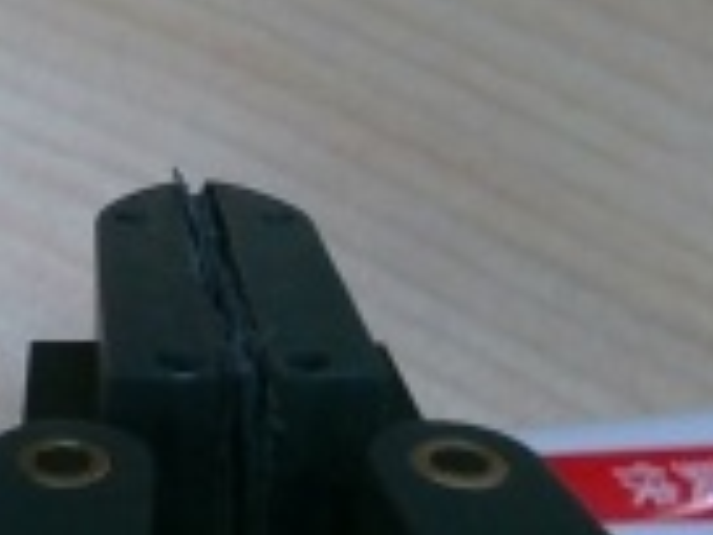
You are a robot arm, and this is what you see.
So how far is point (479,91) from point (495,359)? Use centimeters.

4 cm

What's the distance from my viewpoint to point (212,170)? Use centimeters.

14 cm

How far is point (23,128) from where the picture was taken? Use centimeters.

14 cm

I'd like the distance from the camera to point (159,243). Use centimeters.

9 cm

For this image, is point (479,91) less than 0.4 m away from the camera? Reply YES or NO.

YES

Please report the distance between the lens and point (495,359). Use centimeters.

14 cm

